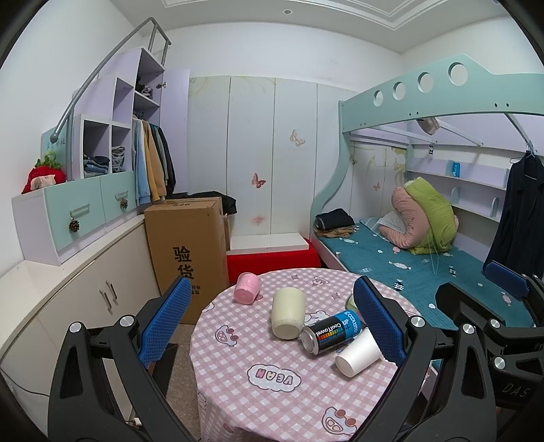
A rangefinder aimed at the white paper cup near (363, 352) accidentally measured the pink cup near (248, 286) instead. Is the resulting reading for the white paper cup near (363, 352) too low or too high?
too high
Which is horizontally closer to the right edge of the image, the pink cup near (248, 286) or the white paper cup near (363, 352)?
the white paper cup
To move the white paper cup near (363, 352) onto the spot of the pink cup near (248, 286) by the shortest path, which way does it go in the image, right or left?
left
